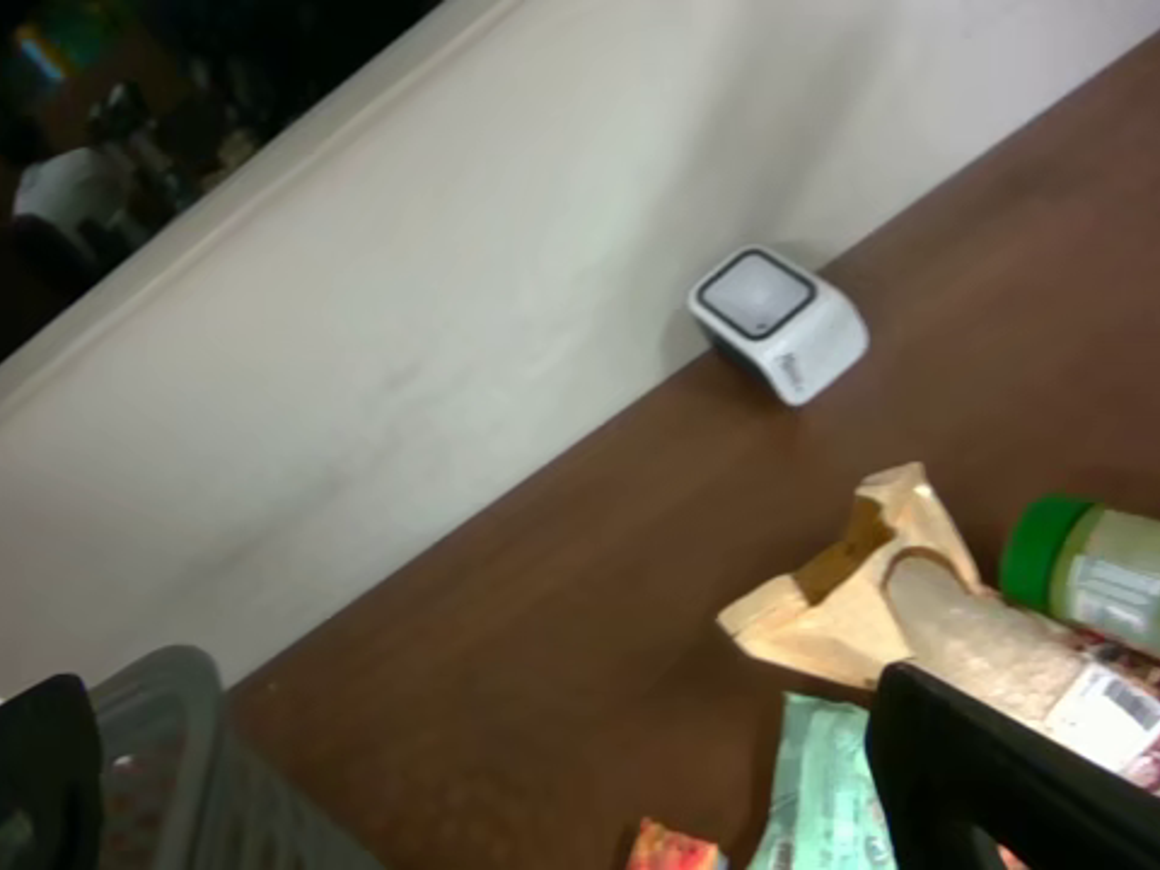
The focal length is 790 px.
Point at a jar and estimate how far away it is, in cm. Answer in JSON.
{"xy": [1139, 578], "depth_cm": 37.0}
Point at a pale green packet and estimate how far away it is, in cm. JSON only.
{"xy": [827, 830], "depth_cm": 39.8}
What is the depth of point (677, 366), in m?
0.777
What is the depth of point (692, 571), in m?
0.605
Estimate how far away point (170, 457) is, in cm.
70.3
